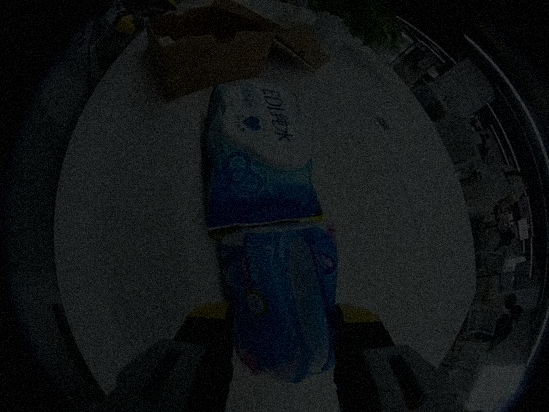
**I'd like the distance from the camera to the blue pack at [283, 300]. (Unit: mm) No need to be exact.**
105

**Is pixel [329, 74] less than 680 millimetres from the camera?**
Yep.

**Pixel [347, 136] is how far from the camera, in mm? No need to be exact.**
258

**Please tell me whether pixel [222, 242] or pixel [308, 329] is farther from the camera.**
pixel [222, 242]

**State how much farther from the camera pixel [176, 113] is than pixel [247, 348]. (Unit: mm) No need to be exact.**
55

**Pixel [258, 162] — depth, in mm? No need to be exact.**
121

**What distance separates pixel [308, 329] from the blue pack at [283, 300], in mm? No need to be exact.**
28

